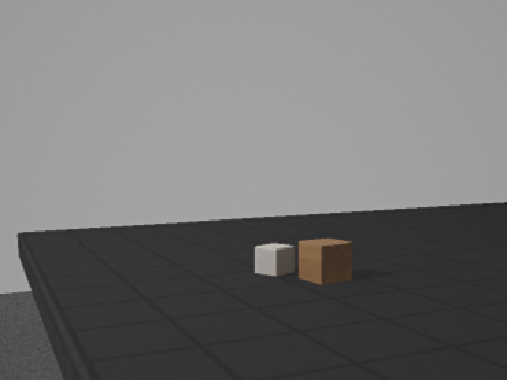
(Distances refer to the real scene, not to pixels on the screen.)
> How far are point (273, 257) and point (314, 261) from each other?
0.034 m.
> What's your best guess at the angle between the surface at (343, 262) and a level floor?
90 degrees.
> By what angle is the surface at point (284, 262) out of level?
90 degrees.
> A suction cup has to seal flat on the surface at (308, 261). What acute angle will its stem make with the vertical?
90 degrees.
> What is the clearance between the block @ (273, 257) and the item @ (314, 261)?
0.014 m.
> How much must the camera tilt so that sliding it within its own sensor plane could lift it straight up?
3 degrees.
